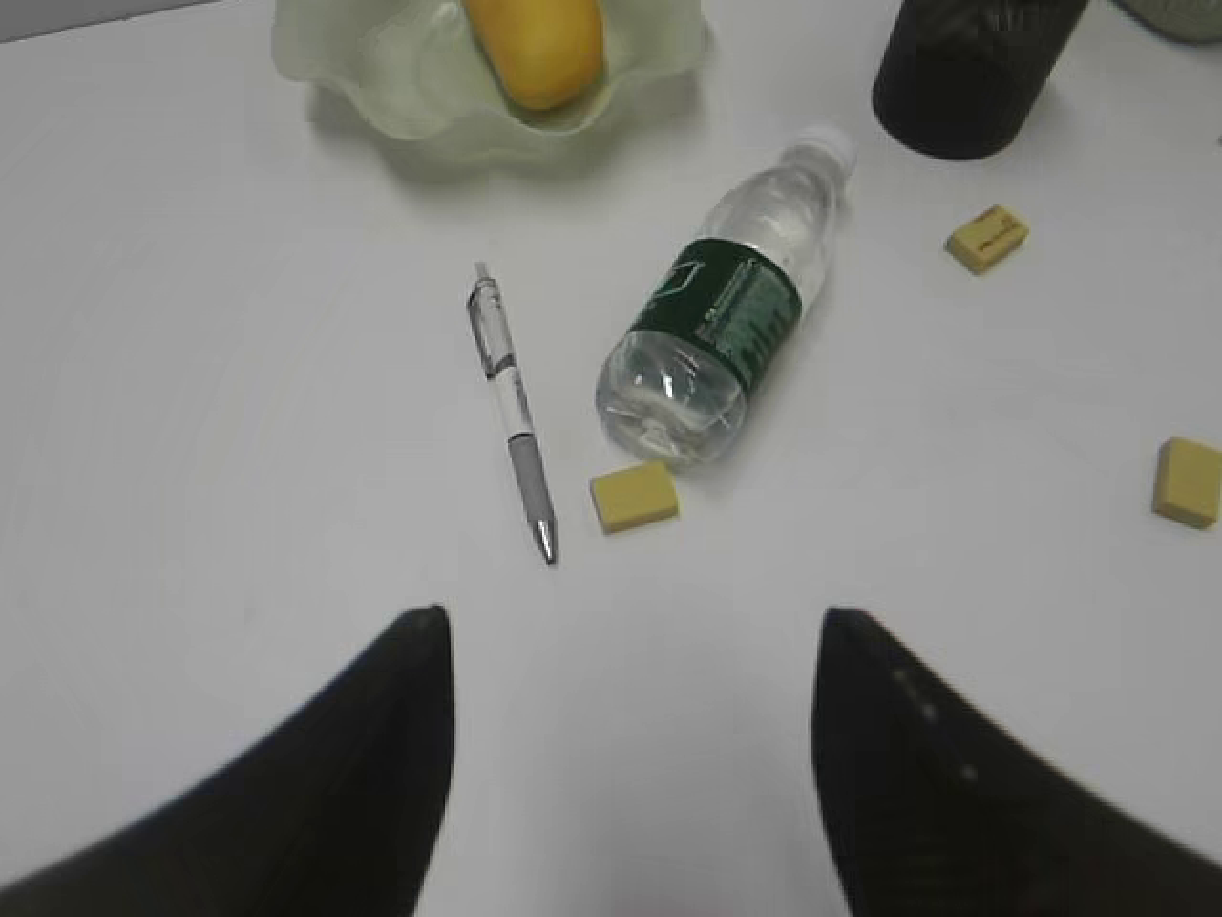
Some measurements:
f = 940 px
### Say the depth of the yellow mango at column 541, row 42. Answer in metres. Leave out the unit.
0.448

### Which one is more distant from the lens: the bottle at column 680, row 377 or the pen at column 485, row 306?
pen

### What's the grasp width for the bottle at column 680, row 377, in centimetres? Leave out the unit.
5.3

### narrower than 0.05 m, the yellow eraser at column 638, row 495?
yep

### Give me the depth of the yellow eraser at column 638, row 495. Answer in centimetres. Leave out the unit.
37.2

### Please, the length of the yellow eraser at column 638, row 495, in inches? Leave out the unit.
1.3

